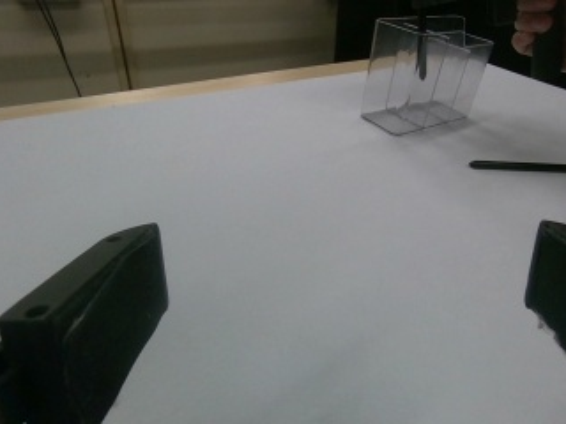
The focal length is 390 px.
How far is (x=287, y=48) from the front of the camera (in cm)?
170.7

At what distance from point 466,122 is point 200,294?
366 millimetres

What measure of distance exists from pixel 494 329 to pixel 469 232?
0.086m

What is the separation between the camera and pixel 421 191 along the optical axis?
1.010 ft

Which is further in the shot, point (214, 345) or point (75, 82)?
point (75, 82)

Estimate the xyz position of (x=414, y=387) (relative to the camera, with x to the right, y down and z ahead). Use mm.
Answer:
(62, 82, 174)

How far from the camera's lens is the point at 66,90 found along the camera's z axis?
131.7cm

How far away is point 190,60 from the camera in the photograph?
59.06 inches

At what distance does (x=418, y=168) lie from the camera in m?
0.338

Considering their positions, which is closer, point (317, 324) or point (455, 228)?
point (317, 324)

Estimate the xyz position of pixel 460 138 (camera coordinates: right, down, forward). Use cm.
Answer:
(18.9, -7.8, 39.4)

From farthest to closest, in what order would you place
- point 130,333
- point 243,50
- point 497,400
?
1. point 243,50
2. point 497,400
3. point 130,333

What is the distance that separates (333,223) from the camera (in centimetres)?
27.0

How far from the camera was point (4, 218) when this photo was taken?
0.843 ft

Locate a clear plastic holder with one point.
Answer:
(425,75)

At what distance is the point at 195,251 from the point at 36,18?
4.244 ft

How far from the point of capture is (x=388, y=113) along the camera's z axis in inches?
15.28

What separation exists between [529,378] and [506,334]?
25 millimetres
